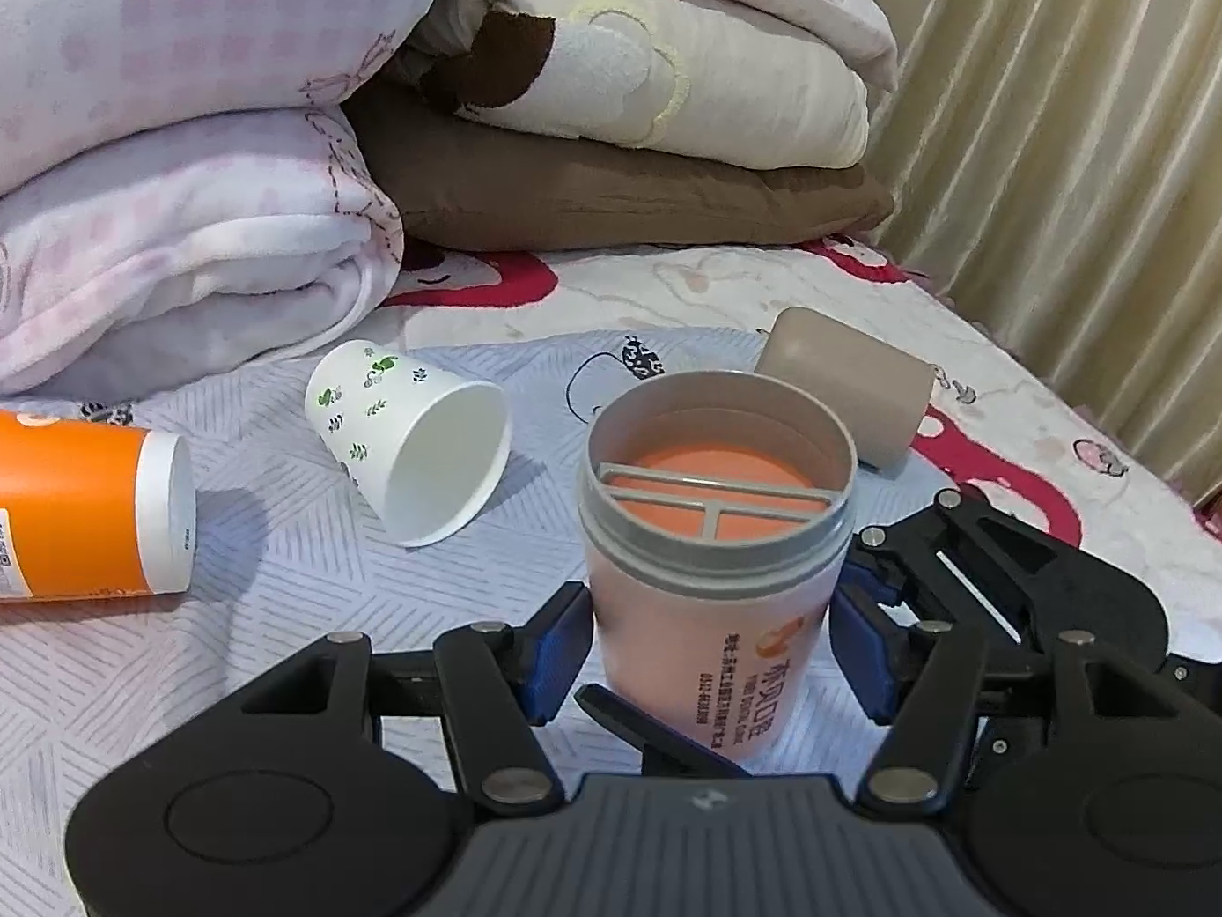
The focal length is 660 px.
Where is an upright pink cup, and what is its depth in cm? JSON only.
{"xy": [711, 595], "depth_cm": 12.0}
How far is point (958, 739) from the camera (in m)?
0.067
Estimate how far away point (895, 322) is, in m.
0.725
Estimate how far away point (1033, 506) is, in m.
0.518
